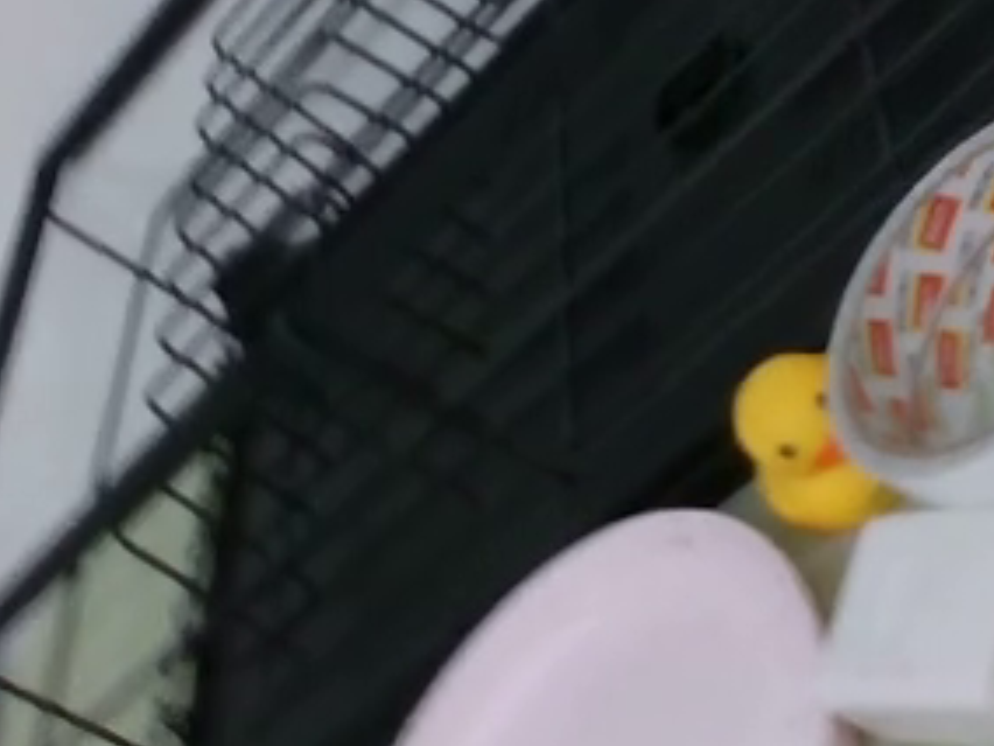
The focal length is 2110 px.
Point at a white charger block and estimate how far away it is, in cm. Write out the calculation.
Position in the image: (971, 628)
Endpoints: (978, 509), (978, 744)
Apparent size = 744 - 509 = 235 px
True size: about 4.6 cm
Depth = focal length * true size / apparent size = 2110 * 4.6 / 235 = 41.3 cm
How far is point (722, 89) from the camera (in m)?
0.591
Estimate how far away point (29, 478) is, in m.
0.941
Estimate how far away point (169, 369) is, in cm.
82.4
